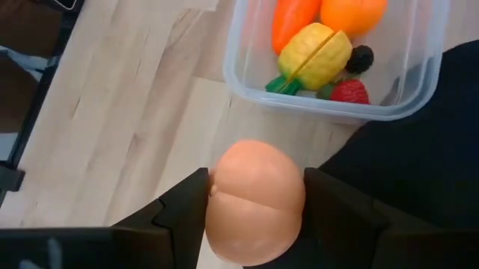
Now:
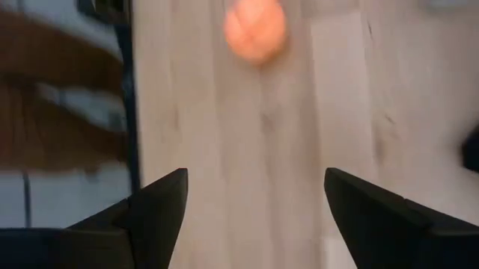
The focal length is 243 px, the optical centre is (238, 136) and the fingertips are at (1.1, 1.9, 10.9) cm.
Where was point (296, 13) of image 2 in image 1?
[187, 70]
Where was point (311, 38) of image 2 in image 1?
[192, 88]
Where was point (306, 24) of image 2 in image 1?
[192, 79]
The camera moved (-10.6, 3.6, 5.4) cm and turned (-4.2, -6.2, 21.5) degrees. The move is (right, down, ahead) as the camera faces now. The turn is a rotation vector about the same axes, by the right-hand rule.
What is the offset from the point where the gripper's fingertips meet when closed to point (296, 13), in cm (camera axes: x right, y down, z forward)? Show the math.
In image 1: (187, 70)
Lens distortion: small
Corrected for the turn = (187, 70) rotated by (4.2, 6.2, -21.5) degrees = (189, 71)
Parallax in x = 189 - 296 = -107 px
Pixels from centre = 189 - 238 = -49 px
Depth = (focal length * move right - pixels from centre * move ahead) / parallax = (243 * (-10.6) - (-49) * 5.4) / (-107) = (-2575.8 - (-264.6)) / (-107) = -2311.2 / (-107) = 21.6 cm
Right of the camera ~ 5.3 cm
Down from the camera ~ -11.0 cm
From the fingertips = (right, down, depth) - fingertips = (5.3, -11.0, 21.6) - (1.1, 1.9, 10.9) = (4.2, -12.9, 10.7) cm
Between the fingers? no
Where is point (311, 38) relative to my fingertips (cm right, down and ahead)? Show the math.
In image 1: (192, 88)
Lens distortion: small
Corrected for the turn = (192, 88) rotated by (4.2, 6.2, -21.5) degrees = (200, 86)
Parallax in x = 200 - 311 = -111 px
Pixels from centre = 200 - 238 = -38 px
Depth = (focal length * move right - pixels from centre * move ahead) / parallax = (243 * (-10.6) - (-38) * 5.4) / (-111) = (-2575.8 - (-205.2)) / (-111) = -2370.6 / (-111) = 21.4 cm
Right of the camera = (x - centre x) * depth / focal length = (311 - 238) * 21.4 / 243 = 6.4 cm
Down from the camera = (y - centre y) * depth / focal length = (38 - 136) * 21.4 / 243 = -8.6 cm
From the fingertips = (right, down, depth) - fingertips = (6.4, -8.6, 21.4) - (1.1, 1.9, 10.9) = (5.3, -10.5, 10.5) cm
Between the fingers? no
